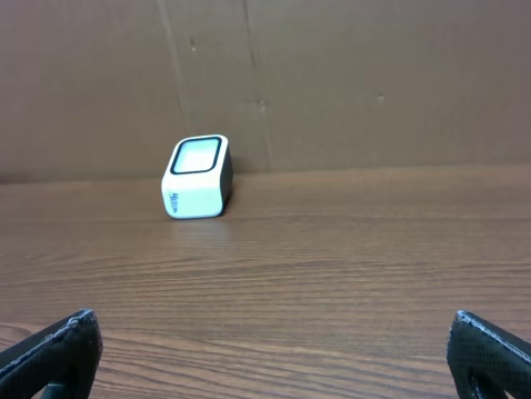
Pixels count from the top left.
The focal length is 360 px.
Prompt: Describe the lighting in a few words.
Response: Soft, fairly even and slightly dim.

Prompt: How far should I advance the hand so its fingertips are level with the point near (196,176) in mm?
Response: 418

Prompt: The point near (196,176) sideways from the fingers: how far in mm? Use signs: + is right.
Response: -114

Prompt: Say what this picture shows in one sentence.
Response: A small white device with a dark-framed, pale top panel sits on a brown wood-grain surface, with dark gripper fingers at the lower corners.

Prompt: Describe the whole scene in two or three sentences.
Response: A wood-grain tabletop stretches back to a plain brown, cardboard-like backdrop with a few marks and creases. A small white boxy object with rounded corners and a dark-edged panel on top stands near the backdrop, left of centre. Two dark gripper fingers reach in from the bottom left and bottom right.

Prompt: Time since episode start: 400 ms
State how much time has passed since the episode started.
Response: 400 ms have passed since the episode started.

